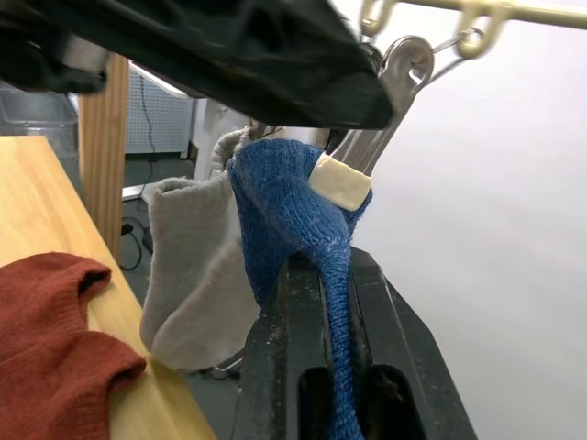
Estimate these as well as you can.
I'd like the distance from the camera to point <287, 141>.
Options: 10.8 cm | 17.0 cm | 42.7 cm | 27.0 cm
10.8 cm
How much extra depth does point <64, 191> have over point <98, 362>?
Options: 31.6 cm | 20.3 cm
20.3 cm
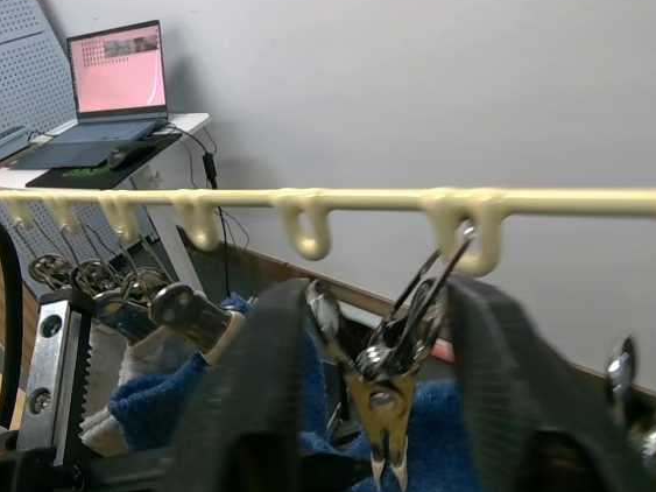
I'd like the distance from the camera to point <177, 254>.
Options: 222.1 cm | 115.5 cm
115.5 cm
How much extra depth does point <550, 83> have over point <75, 441>?
Options: 59.5 cm | 109.2 cm
59.5 cm
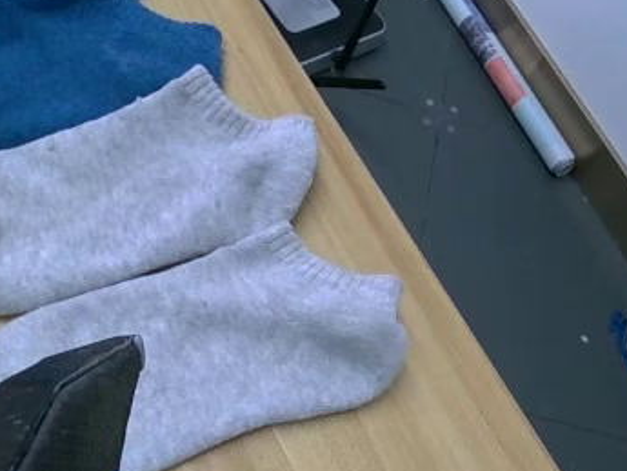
I'd like the distance from the camera to the grey socks at <140, 271>.
Options: 32.4 cm | 108.7 cm | 59.4 cm
32.4 cm
How much extra depth does point <368, 240> have over point <338, 470>?
Options: 11.6 cm | 5.6 cm
5.6 cm
